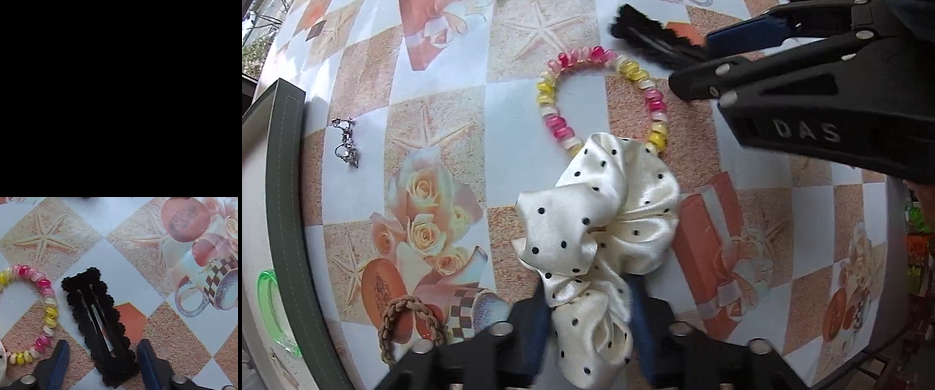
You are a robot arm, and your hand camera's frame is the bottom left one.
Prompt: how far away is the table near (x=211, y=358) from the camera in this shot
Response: about 13.1 centimetres

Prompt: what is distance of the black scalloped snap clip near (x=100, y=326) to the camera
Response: about 12.3 centimetres

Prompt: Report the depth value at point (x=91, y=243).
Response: about 13.1 centimetres

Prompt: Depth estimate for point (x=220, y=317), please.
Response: about 13.5 centimetres

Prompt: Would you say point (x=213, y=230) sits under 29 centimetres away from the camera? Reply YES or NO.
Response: YES

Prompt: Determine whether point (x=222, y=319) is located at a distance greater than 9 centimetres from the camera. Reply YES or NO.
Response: YES

